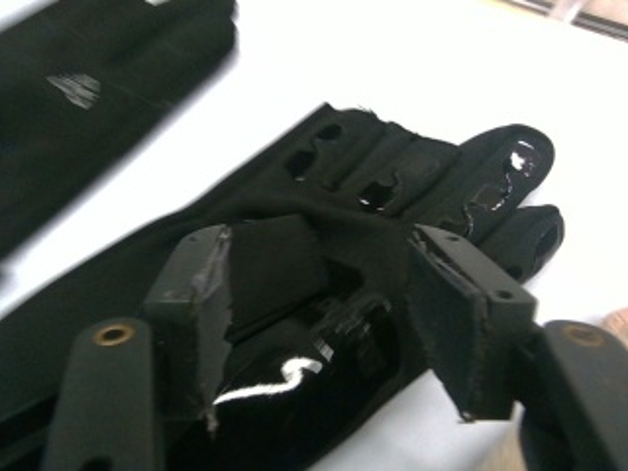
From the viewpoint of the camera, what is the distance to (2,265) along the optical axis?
0.141m

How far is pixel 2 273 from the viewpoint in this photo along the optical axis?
0.460 ft

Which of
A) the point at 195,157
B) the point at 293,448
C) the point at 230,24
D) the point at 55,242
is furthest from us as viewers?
the point at 230,24

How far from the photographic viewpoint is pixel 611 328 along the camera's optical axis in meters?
0.123

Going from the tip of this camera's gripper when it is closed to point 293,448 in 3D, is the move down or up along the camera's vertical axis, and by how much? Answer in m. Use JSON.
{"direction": "down", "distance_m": 0.043}

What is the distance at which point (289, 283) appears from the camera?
12.0cm

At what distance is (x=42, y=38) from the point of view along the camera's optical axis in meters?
0.178

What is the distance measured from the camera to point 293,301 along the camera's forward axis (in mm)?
117

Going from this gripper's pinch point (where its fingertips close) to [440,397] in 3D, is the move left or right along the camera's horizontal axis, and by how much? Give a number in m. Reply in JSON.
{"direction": "right", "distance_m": 0.034}

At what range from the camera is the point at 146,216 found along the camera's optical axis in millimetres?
155

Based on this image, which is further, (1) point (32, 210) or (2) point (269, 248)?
(1) point (32, 210)

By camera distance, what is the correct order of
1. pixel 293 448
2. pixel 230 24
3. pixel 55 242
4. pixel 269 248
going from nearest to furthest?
pixel 293 448, pixel 269 248, pixel 55 242, pixel 230 24

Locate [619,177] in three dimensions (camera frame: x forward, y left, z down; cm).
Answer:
(17.0, -11.5, -2.2)

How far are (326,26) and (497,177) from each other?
0.122m

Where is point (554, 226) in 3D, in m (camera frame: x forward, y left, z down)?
(0.150, -0.081, -0.003)

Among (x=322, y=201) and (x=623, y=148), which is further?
(x=623, y=148)

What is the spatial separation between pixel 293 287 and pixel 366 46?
144mm

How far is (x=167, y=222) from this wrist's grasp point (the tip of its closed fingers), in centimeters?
6.2

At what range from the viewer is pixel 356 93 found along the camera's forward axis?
19.3cm

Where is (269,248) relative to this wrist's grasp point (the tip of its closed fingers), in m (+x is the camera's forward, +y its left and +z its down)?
(0.014, 0.014, -0.003)

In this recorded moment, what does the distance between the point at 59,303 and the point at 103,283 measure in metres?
0.013

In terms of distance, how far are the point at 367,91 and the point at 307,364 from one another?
135mm

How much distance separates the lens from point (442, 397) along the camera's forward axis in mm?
120

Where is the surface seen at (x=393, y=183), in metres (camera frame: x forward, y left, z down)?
(0.148, -0.027, -0.018)

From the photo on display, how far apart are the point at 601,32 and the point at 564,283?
0.156m

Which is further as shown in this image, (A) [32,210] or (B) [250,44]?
(B) [250,44]

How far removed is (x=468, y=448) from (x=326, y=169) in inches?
3.84
